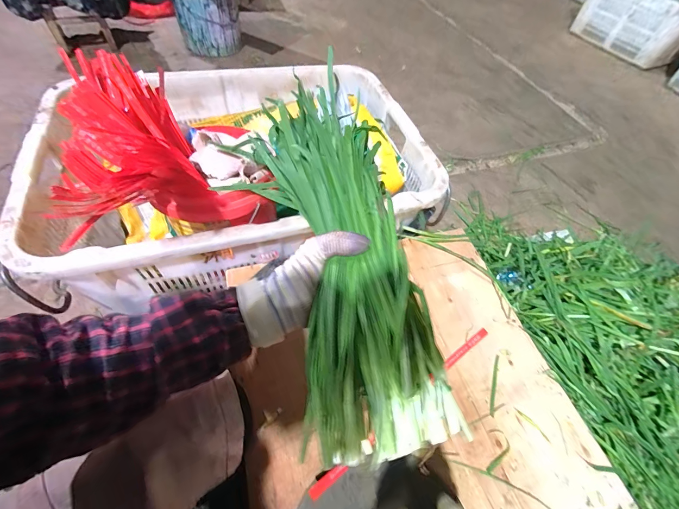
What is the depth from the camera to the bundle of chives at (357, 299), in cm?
32.0
